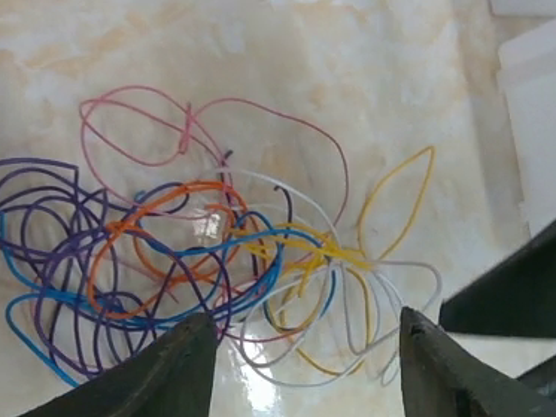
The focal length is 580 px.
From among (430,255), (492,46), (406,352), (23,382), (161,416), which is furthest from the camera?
(492,46)

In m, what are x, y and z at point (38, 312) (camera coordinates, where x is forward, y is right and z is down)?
(0.253, -0.104, 0.045)

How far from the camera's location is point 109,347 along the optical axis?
26.5cm

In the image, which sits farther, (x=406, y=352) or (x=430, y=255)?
(x=430, y=255)

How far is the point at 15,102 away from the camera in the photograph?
10.23 inches

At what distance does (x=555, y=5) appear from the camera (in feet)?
1.176

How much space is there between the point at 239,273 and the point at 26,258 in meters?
0.100

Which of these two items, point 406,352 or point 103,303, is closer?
point 406,352

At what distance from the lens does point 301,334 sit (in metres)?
0.310

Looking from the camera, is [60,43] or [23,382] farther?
[60,43]

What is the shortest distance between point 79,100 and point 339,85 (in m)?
0.143

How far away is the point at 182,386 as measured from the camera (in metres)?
0.110

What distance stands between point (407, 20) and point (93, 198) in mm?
222

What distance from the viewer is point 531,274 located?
21.3 centimetres

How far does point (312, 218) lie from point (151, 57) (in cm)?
11.6

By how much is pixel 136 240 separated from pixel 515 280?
16.8cm

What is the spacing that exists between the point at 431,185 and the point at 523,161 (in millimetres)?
80

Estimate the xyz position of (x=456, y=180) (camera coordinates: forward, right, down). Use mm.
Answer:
(373, 115, -17)

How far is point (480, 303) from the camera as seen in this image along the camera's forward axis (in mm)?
215

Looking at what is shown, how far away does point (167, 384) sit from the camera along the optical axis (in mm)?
98

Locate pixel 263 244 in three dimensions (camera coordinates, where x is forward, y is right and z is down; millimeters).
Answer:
(304, -8, 19)

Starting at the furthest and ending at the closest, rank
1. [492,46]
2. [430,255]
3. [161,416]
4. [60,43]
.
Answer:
[492,46] → [430,255] → [60,43] → [161,416]

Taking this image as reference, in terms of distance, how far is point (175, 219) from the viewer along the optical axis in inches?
11.27
